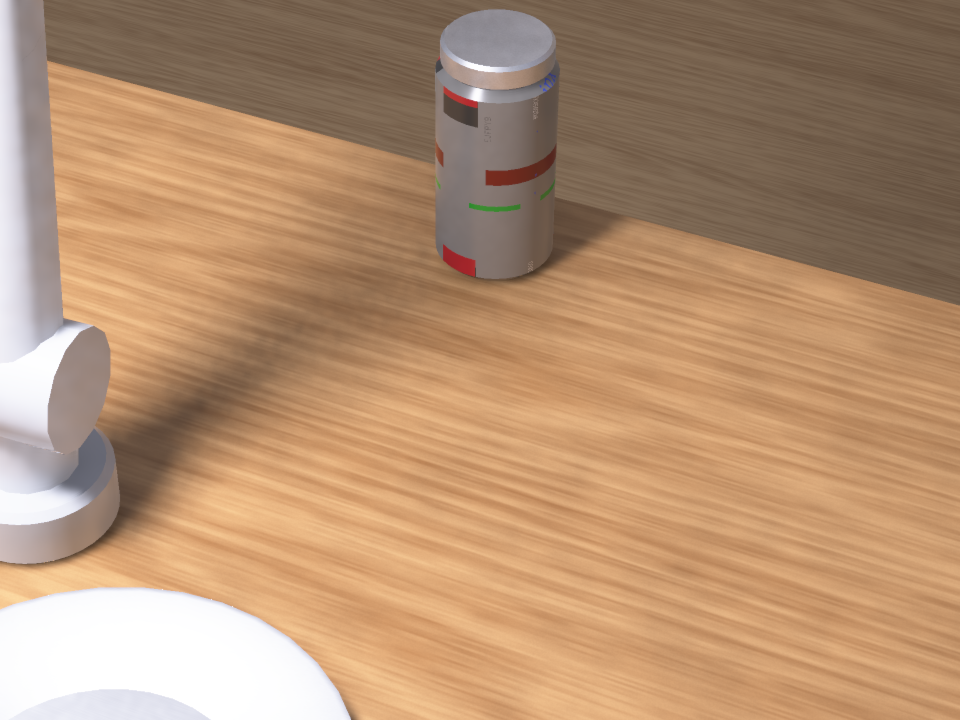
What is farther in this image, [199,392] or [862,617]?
[199,392]

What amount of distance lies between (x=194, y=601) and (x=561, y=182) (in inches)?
59.68

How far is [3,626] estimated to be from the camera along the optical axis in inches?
41.54

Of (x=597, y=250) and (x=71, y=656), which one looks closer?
(x=71, y=656)

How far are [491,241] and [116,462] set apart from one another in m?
0.251

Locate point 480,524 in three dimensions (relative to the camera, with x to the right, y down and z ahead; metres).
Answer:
(0.000, 0.084, 1.138)

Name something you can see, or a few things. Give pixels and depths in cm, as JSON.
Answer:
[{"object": "jar", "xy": [496, 144], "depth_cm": 122.4}]

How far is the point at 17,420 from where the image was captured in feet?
3.457

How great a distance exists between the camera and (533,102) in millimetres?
1214

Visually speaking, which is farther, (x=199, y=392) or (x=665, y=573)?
(x=199, y=392)

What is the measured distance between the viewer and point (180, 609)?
1065 mm

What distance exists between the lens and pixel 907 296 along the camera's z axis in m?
1.286

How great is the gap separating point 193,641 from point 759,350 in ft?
1.234

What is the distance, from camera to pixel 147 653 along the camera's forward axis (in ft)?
3.458

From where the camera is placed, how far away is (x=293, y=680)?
1.033 meters

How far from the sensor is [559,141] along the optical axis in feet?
8.508

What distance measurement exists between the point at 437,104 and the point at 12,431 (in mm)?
319

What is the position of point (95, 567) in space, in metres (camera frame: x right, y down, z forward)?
(-0.192, 0.104, 1.111)
